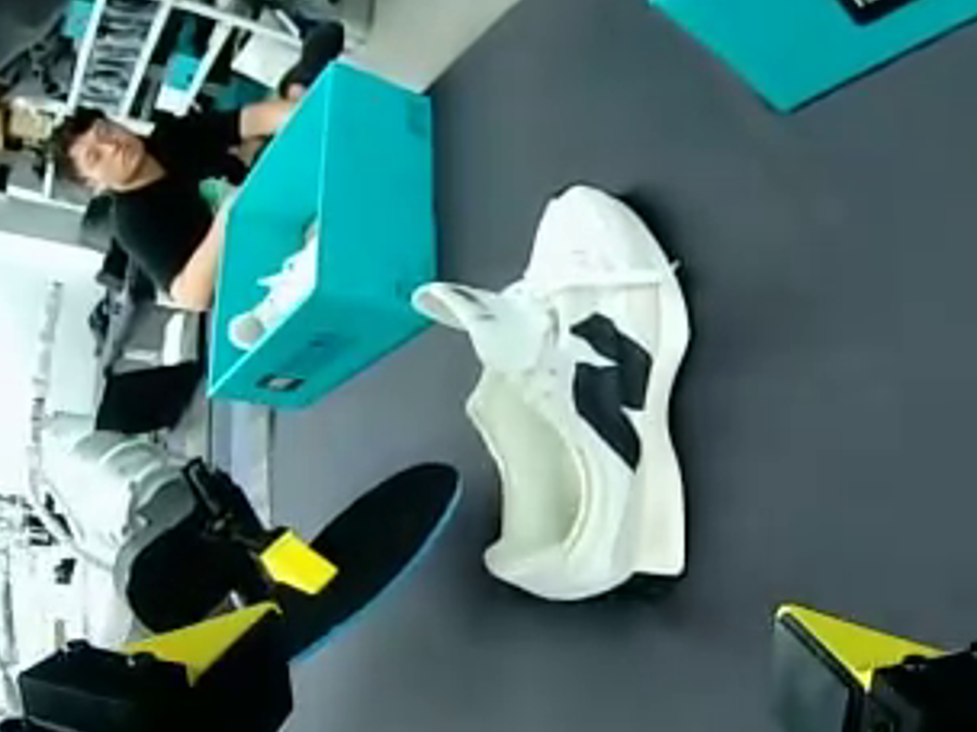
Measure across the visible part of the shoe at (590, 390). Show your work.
Actual span ≈ 13.6 cm
Edges: (474, 422), (675, 367)
Span in pixels = √((675 − 474)² + (422 − 367)²) = 208 px
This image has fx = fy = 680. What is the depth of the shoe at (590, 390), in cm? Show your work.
Distance = focal length × actual span ÷ span in pixels = 680 × 13.6 ÷ 208 = 44.5 cm
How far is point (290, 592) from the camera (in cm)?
35.1
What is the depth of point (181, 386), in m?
1.509
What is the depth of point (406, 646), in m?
0.651
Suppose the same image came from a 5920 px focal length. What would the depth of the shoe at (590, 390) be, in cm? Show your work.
Distance = focal length × actual span ÷ span in pixels = 5920 × 13.6 ÷ 208 = 387.1 cm
